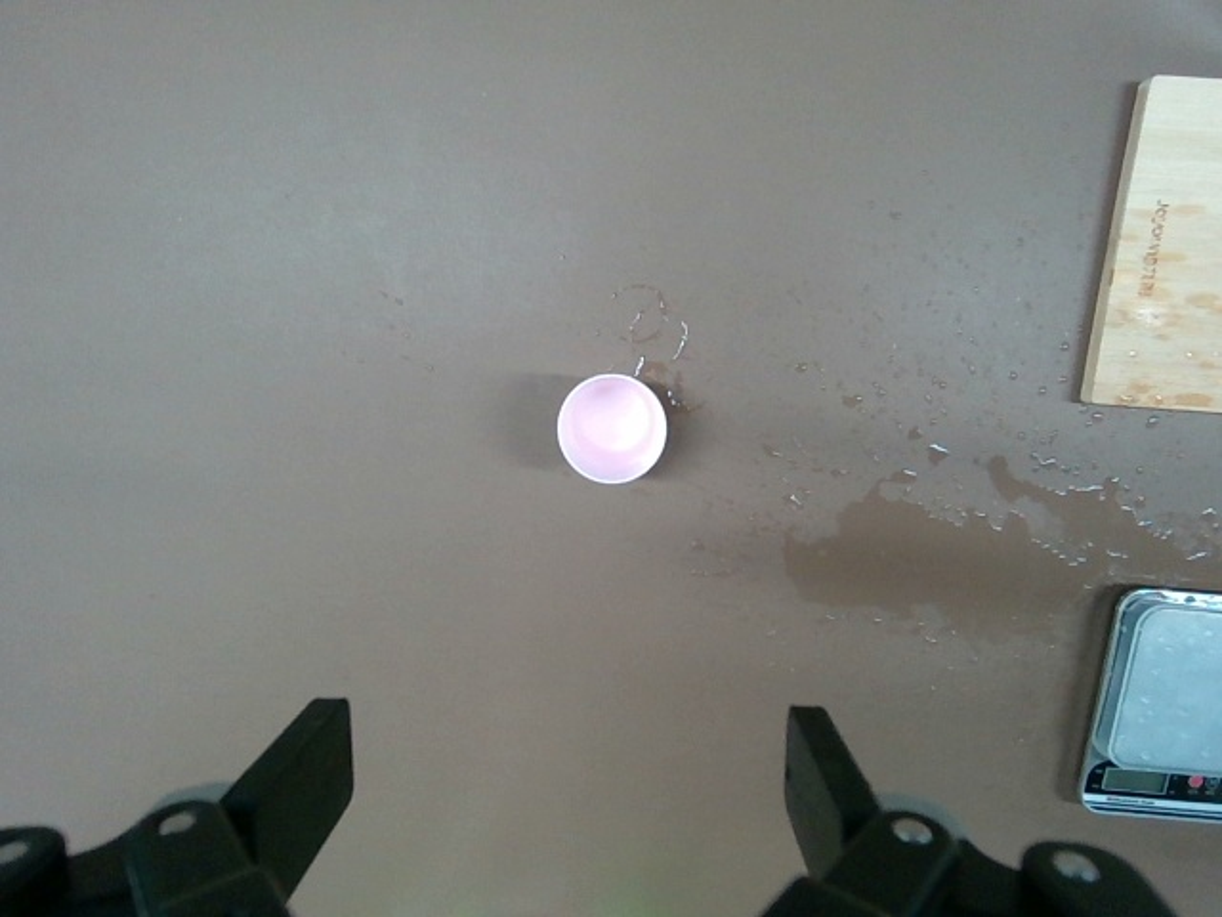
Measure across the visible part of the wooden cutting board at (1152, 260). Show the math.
True size ≈ 24.1 cm
Endpoints: (1152, 79), (1152, 407)
Size in pixels = 407 − 79 = 328 px
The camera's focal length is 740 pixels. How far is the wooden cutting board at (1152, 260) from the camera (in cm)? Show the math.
Depth = focal length × true size / size in pixels = 740 × 24.1 / 328 = 54.4 cm
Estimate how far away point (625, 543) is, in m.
0.616
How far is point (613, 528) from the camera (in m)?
0.614
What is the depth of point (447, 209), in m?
0.569
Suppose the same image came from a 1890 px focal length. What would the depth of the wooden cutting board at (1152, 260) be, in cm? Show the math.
Depth = focal length × true size / size in pixels = 1890 × 24.1 / 328 = 138.9 cm
